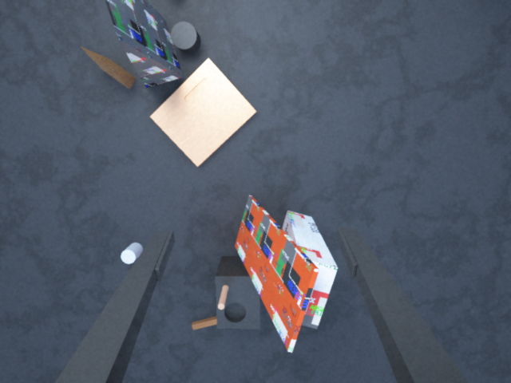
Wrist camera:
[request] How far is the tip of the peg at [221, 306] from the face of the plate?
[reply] 4.5 centimeters.
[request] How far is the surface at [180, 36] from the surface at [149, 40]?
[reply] 9.0 centimeters.
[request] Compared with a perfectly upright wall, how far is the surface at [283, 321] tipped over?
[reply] 17 degrees.
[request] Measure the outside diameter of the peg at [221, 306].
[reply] 0.7 centimeters.
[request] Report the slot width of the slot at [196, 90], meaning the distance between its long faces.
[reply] 0.8 centimeters.
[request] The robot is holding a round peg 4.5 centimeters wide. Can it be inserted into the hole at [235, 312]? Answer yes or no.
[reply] No.
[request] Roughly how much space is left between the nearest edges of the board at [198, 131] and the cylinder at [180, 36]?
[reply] 1.8 centimeters.
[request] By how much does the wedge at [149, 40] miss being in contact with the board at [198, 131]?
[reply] 0.7 centimeters.
